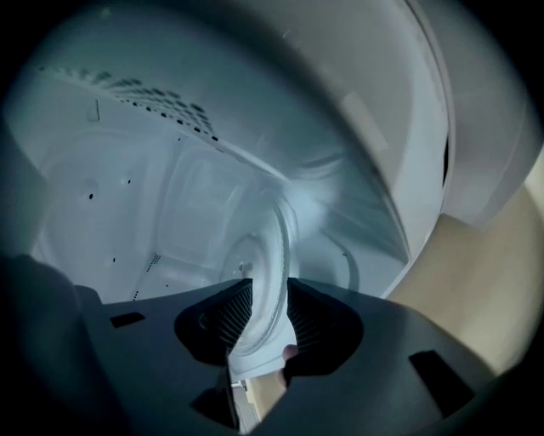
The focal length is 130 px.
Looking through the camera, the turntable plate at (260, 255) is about 19.4 cm away.
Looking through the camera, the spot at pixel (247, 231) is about 25.0 cm away.
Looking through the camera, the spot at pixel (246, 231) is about 25.2 cm away.
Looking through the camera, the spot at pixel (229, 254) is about 28.0 cm away.
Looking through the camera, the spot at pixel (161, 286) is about 21.4 cm away.
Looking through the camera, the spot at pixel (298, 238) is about 13.5 cm away.
